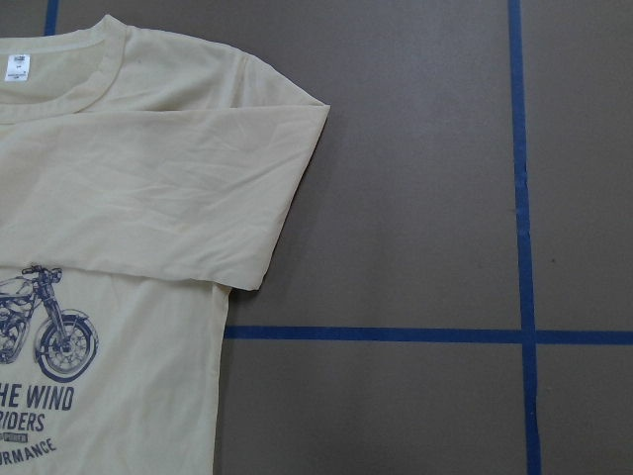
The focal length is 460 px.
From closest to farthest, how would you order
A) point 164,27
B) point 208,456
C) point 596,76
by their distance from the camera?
point 208,456 < point 596,76 < point 164,27

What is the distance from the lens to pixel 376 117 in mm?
372

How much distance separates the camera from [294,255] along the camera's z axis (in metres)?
0.358

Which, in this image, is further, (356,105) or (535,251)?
(356,105)

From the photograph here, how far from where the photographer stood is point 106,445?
1.111 ft

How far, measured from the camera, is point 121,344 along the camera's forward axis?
1.144 ft

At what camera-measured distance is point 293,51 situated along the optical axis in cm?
38.5

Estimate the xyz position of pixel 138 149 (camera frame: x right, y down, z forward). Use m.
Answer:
(-0.147, -0.071, 0.376)

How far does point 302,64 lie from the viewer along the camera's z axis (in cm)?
38.2

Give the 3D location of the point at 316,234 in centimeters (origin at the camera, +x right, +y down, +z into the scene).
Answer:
(-0.1, -0.2, 35.9)

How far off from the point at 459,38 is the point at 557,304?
0.227m

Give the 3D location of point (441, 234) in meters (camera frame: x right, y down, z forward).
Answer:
(0.096, -0.002, 0.354)

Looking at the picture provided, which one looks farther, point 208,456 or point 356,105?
point 356,105

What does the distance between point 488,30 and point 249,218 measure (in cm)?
25.0

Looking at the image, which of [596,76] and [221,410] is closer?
[221,410]

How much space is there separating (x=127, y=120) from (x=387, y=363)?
28.8 cm

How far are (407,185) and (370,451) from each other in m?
0.202

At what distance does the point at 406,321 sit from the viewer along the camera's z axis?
345 mm

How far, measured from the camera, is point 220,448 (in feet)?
1.107

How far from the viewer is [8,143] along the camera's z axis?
1.261 ft

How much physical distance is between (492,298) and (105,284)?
0.298 meters

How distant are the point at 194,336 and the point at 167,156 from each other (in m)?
0.146

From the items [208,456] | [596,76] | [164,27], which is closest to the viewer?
[208,456]
